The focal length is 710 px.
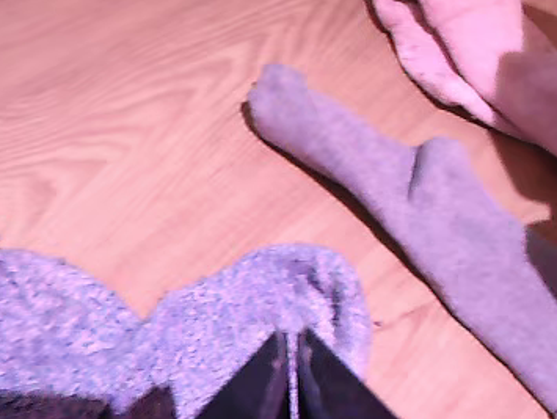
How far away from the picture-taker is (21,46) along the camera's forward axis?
0.41 metres

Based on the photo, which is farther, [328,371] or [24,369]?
[24,369]

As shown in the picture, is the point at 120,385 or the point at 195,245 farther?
the point at 195,245

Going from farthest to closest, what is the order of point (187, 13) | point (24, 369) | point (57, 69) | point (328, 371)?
point (187, 13)
point (57, 69)
point (24, 369)
point (328, 371)

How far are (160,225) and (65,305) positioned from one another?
0.07m

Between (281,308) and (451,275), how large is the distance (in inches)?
3.70

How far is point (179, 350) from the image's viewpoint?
323mm

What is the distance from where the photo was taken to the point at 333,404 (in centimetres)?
10.1

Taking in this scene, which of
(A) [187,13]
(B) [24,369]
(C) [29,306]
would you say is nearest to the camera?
(B) [24,369]

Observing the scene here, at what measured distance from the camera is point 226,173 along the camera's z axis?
392 millimetres

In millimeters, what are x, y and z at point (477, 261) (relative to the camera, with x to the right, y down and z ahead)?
(105, 27, 375)

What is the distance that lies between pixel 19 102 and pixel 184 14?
12.1cm

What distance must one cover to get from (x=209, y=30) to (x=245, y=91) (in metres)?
0.05

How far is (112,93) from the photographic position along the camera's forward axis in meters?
0.41

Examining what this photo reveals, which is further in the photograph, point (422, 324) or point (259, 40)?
point (259, 40)

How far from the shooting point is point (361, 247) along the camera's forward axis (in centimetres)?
38.3

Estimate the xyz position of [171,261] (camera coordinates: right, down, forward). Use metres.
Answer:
(-0.054, 0.026, 0.357)

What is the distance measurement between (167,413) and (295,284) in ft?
0.28

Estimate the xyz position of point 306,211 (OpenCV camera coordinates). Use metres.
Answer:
(0.016, 0.001, 0.389)

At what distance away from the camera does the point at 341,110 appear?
15.26 inches

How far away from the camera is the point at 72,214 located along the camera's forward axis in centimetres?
36.1

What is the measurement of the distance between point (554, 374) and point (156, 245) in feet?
0.67

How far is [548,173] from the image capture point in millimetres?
437
